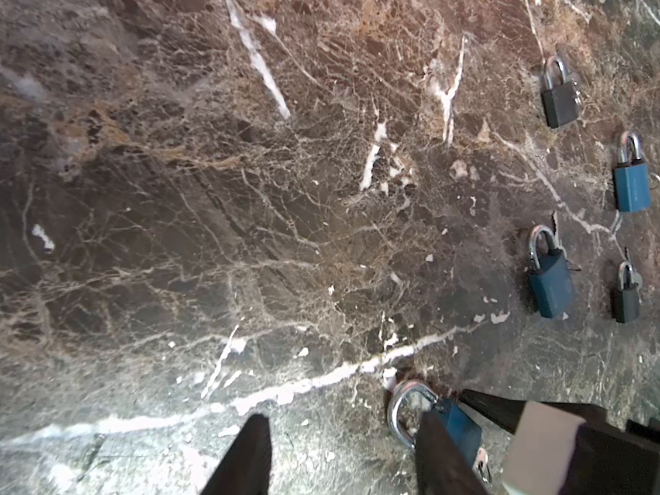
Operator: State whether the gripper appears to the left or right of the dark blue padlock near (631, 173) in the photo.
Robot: left
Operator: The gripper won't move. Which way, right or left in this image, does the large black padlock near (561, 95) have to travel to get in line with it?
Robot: left
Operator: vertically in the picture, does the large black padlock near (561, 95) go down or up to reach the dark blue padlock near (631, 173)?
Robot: down
